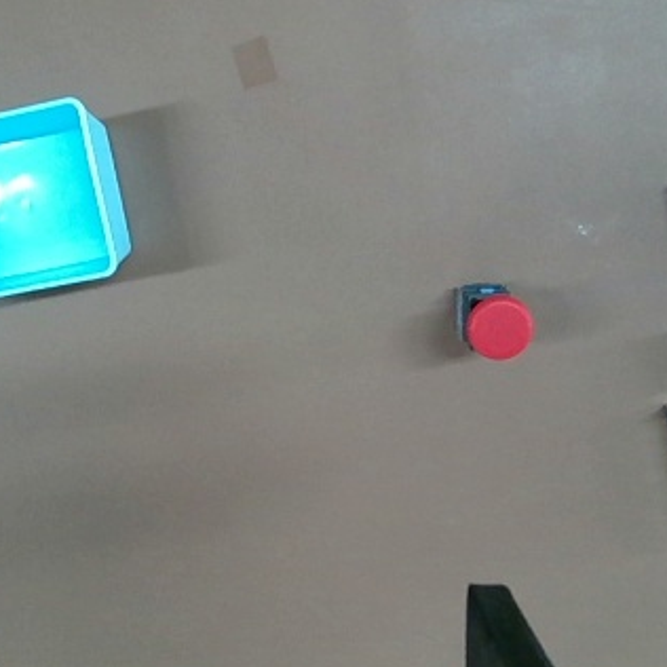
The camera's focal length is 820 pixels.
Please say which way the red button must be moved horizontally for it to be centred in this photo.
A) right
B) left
B
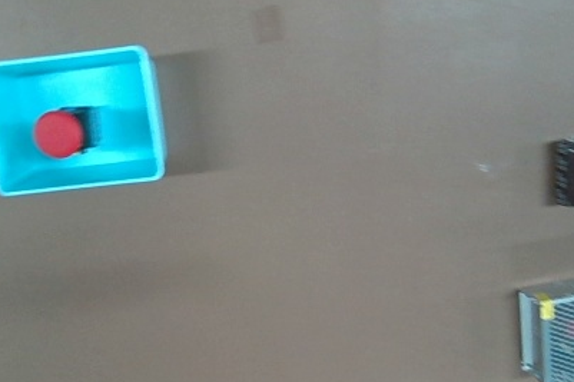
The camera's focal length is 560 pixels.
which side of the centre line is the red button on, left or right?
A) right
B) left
B
